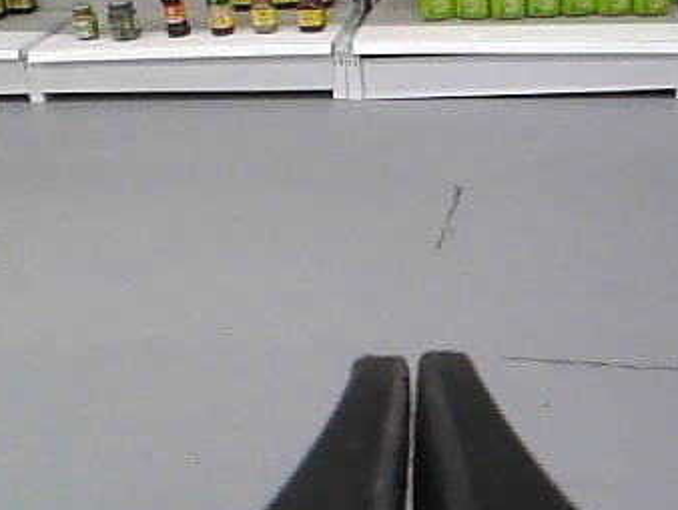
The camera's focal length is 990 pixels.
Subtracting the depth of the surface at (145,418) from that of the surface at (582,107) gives 0.93 m.
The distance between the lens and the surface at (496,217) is 2.08 m.
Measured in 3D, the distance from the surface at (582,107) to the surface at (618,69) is 0.14 m.
